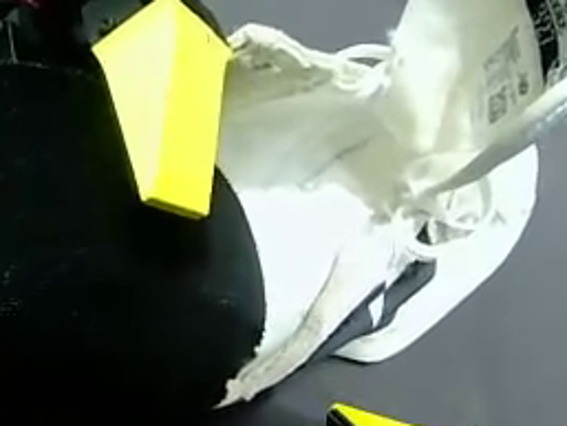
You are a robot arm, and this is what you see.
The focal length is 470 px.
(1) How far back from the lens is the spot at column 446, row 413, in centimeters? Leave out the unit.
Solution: 20.7
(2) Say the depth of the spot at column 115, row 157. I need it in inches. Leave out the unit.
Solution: 3.1
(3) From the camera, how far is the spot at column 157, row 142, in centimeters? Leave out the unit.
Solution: 7.9
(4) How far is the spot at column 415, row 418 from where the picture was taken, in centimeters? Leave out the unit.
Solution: 20.2
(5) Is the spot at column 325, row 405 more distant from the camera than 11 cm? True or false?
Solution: true
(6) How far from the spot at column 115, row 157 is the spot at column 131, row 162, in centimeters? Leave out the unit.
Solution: 0.4
